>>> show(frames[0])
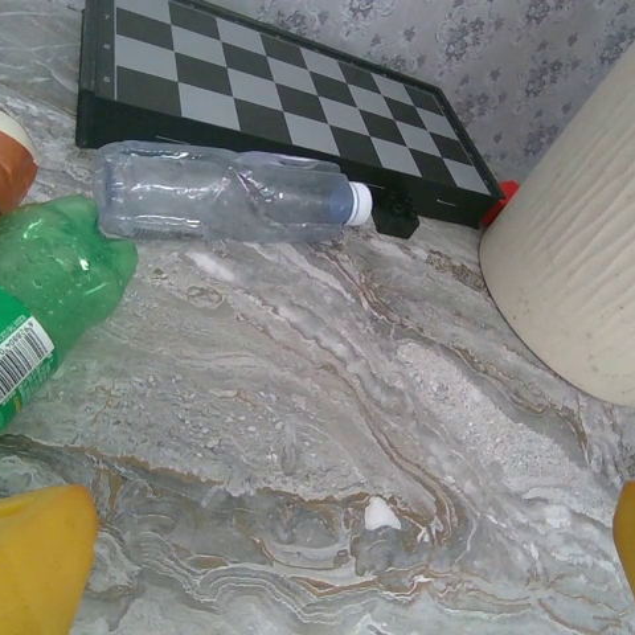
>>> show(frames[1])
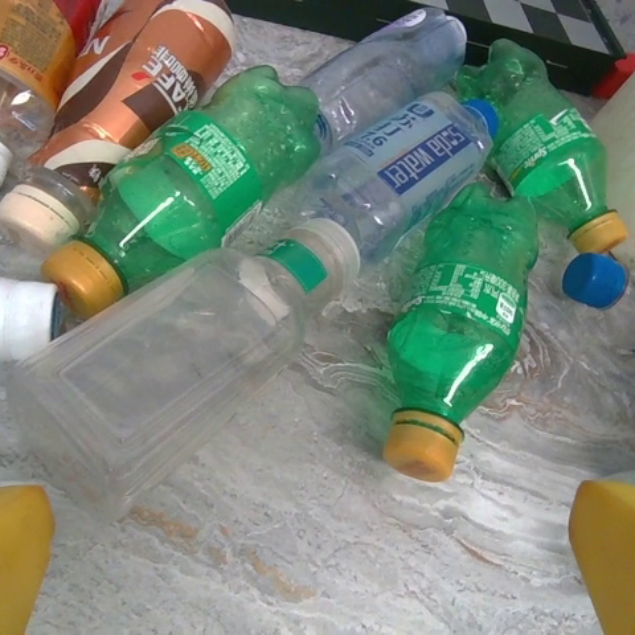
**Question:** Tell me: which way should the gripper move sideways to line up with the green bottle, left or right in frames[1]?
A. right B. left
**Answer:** A

